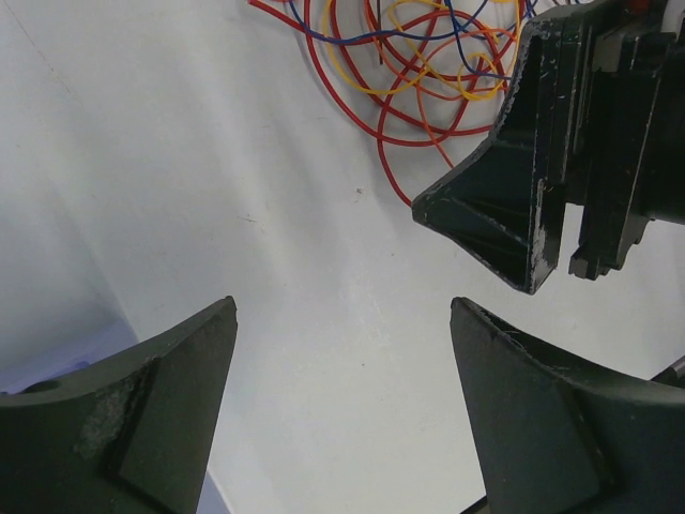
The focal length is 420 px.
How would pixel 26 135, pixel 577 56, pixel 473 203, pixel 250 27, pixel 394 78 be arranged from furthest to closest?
pixel 394 78, pixel 250 27, pixel 26 135, pixel 473 203, pixel 577 56

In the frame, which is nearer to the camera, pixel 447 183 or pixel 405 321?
pixel 447 183

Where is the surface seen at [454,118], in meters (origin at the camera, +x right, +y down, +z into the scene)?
(0.073, -0.096, 0.281)

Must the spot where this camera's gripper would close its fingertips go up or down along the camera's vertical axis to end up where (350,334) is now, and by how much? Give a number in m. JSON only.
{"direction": "down", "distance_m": 0.030}

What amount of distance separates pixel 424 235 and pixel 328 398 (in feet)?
0.406

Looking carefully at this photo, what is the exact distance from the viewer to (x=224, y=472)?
0.247 m

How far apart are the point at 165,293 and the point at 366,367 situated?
0.132m

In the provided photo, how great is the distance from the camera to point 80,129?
0.210 metres

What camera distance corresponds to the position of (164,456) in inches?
3.63

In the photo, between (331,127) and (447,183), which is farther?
(331,127)

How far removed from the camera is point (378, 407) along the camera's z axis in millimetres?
278

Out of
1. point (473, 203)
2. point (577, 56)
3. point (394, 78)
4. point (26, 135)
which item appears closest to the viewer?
point (577, 56)

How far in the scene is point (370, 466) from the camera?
0.917ft

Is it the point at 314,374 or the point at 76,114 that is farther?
the point at 314,374

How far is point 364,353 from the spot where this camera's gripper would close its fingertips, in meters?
0.130

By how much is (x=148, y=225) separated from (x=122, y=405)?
16.9 cm

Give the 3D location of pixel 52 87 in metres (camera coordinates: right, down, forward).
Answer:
(-0.145, -0.086, 0.205)

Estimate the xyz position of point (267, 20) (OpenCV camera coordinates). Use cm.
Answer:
(-4.5, -13.6, 23.6)

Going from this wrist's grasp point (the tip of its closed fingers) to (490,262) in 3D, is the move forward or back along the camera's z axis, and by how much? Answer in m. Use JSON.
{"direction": "forward", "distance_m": 0.036}

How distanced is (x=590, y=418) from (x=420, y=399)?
9.25 inches

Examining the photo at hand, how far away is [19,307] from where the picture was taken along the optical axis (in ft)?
0.679

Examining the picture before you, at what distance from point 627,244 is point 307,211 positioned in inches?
6.44

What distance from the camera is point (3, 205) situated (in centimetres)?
20.2

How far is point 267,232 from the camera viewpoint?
0.804ft

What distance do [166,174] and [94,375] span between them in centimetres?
16.4

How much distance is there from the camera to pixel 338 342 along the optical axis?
265 millimetres

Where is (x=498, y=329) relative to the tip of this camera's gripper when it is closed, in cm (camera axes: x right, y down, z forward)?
(4.2, 0.1, -3.8)
